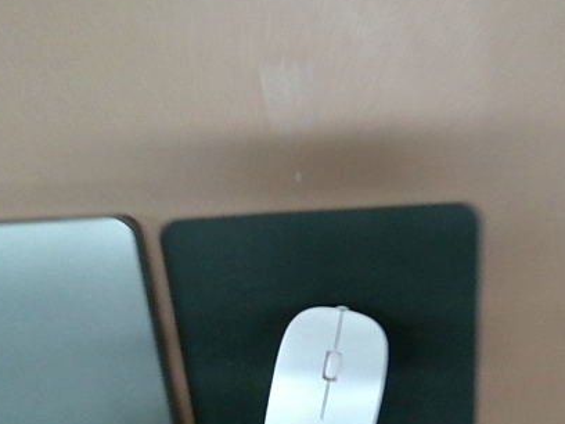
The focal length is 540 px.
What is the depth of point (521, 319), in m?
0.293
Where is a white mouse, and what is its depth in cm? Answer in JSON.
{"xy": [327, 384], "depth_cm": 28.6}
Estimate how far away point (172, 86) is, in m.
0.246
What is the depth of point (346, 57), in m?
0.244
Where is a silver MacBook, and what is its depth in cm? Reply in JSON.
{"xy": [42, 405], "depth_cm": 29.0}
